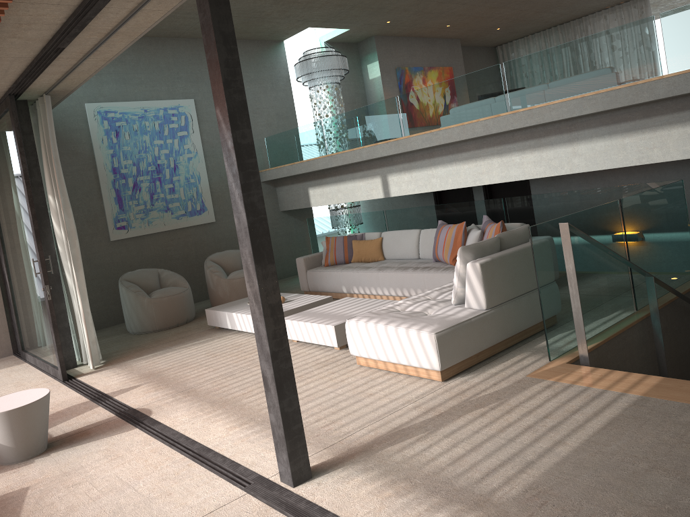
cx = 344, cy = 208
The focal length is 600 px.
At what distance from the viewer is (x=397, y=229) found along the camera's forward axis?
9.21m

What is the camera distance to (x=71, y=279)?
6.47 meters

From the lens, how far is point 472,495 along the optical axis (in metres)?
2.71

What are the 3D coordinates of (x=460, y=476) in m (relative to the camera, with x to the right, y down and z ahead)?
(0.56, 1.30, 2.89)

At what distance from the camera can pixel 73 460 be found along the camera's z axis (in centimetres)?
396

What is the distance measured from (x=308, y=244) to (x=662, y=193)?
6.63 meters

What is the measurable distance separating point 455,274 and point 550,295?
0.74 meters

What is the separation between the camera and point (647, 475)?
2633 mm

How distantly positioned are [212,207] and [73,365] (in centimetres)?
387

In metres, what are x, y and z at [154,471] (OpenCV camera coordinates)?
(-1.14, 1.58, 3.57)

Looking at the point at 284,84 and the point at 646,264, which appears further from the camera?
the point at 284,84

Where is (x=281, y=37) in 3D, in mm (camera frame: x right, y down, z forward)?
(-1141, -3104, 10785)

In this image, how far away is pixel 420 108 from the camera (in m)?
7.68

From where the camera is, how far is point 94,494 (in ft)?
11.2

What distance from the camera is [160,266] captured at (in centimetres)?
926

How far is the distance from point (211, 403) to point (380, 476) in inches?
77.8

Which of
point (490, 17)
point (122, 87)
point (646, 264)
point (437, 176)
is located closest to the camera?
point (646, 264)

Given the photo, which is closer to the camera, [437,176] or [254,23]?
[437,176]

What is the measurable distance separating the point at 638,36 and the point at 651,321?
2598 mm

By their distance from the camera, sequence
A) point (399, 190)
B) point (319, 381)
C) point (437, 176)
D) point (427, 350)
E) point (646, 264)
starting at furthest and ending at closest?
point (399, 190) > point (437, 176) > point (646, 264) > point (319, 381) > point (427, 350)

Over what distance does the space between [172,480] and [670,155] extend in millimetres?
4991

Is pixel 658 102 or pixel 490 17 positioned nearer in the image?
pixel 658 102

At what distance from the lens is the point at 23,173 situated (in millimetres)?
5888
